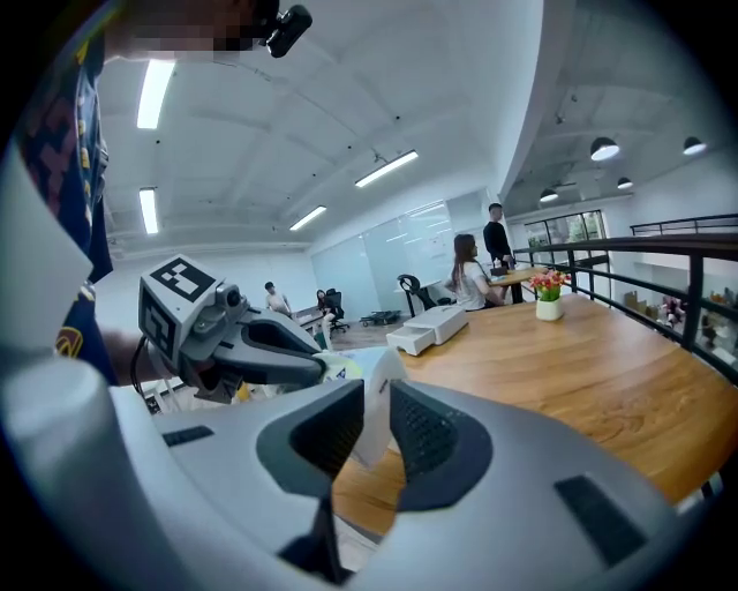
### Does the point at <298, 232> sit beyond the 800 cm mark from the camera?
no

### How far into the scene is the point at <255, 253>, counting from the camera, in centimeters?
Depth: 413 cm.

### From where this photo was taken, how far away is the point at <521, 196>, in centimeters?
387 cm from the camera.

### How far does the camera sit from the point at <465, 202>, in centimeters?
Close to 317 cm.

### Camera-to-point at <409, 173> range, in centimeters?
Close to 334 cm.

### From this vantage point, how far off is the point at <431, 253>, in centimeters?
Looks like 353 cm.

